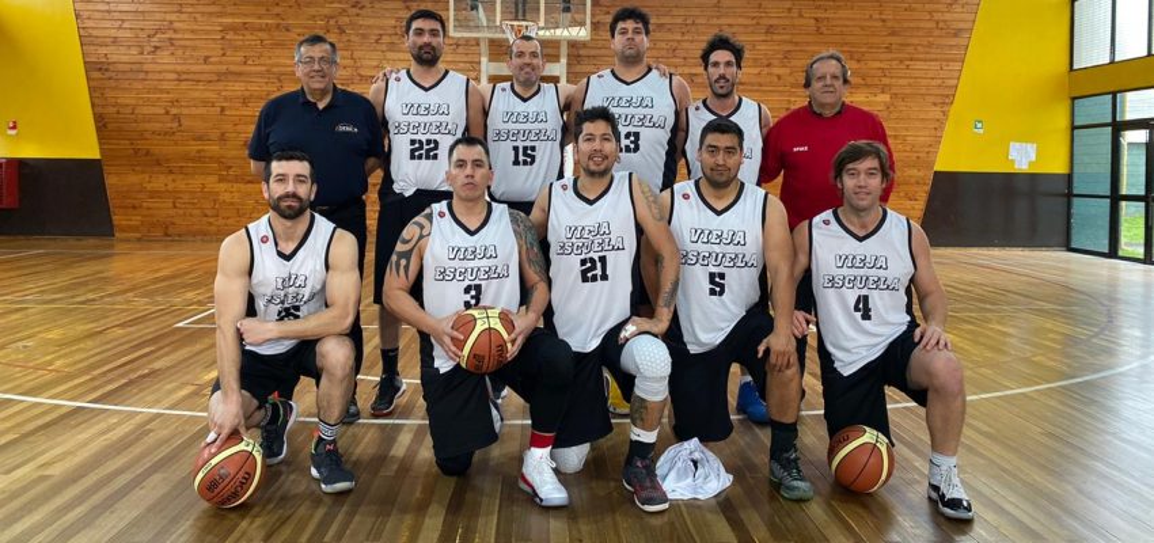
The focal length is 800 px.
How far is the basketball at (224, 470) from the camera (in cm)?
284.8
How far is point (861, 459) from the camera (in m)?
3.016
